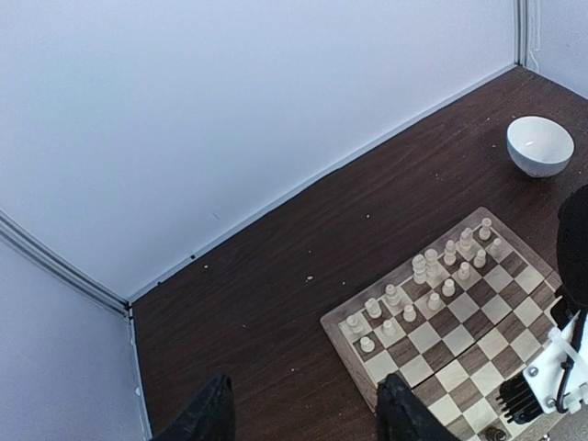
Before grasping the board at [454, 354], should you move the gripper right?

Yes.

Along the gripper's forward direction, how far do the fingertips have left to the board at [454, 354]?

Still 16.0 cm.

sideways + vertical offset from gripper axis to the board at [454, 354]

The gripper should go 17.2 cm to the right and 17.0 cm down.

